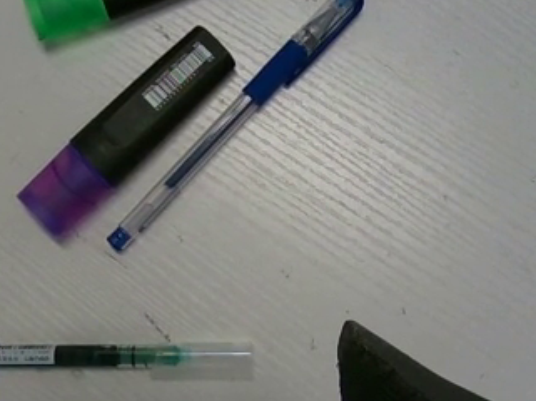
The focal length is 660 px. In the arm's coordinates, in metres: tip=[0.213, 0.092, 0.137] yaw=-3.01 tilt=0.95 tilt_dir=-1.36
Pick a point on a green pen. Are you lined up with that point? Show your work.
Green pen: pixel (127, 355)
Where the gripper would land if lowered straight down: (209, 319)
Error right in the image ≈ -0.033 m
Error up in the image ≈ -0.015 m
Image right, in the arm's axes = (cos(yaw), sin(yaw)) = (cos(-3.01), sin(-3.01)) = (-0.991, -0.131)
Image up, in the arm's axes = (-sin(yaw), cos(yaw)) = (0.131, -0.991)
Move = error right × image right + error up × image up = -0.033 × (-0.991, -0.131) + (-0.015) × (0.131, -0.991) = (0.031, 0.019) m
Target = tip + move = (0.213, 0.092) + (0.031, 0.019) = (0.244, 0.111) m
Distance to move = √(0.031² + 0.019²) = 0.036 m
Lined up (within 0.02 m)? 0.036 ≥ 0.02, so no
